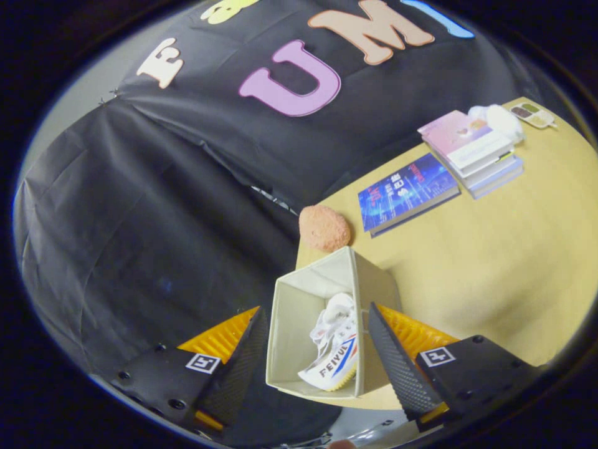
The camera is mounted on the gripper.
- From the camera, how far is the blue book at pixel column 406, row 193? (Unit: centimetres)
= 45.4
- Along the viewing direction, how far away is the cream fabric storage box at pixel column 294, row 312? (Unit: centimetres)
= 38.8
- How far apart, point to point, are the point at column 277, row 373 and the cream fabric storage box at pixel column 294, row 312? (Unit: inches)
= 6.2
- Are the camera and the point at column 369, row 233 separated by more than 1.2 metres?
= no
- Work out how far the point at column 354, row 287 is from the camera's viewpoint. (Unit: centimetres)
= 25.0
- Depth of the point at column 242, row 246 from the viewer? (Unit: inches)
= 29.2
